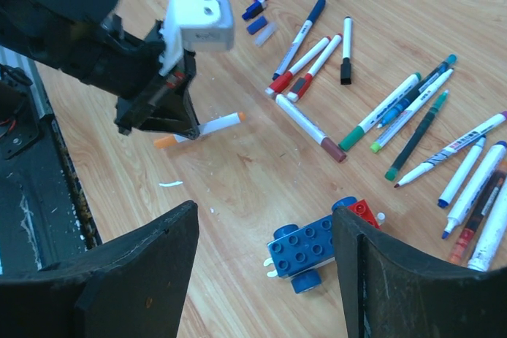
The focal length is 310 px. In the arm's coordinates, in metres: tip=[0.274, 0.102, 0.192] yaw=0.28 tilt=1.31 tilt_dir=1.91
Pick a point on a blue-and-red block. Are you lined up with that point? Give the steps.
Blue-and-red block: at (299, 247)
Going straight down, the gripper lands at: (304, 257)
Gap right in the picture ≈ -0.004 m
Gap up in the picture ≈ 0.008 m
Picture right, in the arm's axes = (cos(yaw), sin(yaw)) = (cos(0.28), sin(0.28)) = (0.961, 0.276)
Picture up, in the arm's axes = (-sin(yaw), cos(yaw)) = (-0.276, 0.961)
Move = gap right × picture right + gap up × picture up = -0.004 × (0.961, 0.276) + 0.008 × (-0.276, 0.961) = (-0.006, 0.007) m
New position = tip + move = (0.274, 0.102) + (-0.006, 0.007) = (0.268, 0.109) m
Distance to move = √((-0.006)² + 0.007²) = 0.009 m
Lined up (within 0.02 m)? 0.009 < 0.02, so yes
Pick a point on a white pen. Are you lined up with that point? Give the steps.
White pen: at (451, 190)
Going straight down, the gripper lands at: (304, 257)
Gap right in the picture ≈ 0.137 m
Gap up in the picture ≈ 0.063 m
Picture right, in the arm's axes = (cos(yaw), sin(yaw)) = (cos(0.28), sin(0.28)) = (0.961, 0.276)
Picture up, in the arm's axes = (-sin(yaw), cos(yaw)) = (-0.276, 0.961)
Move = gap right × picture right + gap up × picture up = 0.137 × (0.961, 0.276) + 0.063 × (-0.276, 0.961) = (0.114, 0.098) m
New position = tip + move = (0.274, 0.102) + (0.114, 0.098) = (0.388, 0.200) m
Distance to move = √(0.114² + 0.098²) = 0.150 m
Lined up (within 0.02 m)? 0.150 ≥ 0.02, so no
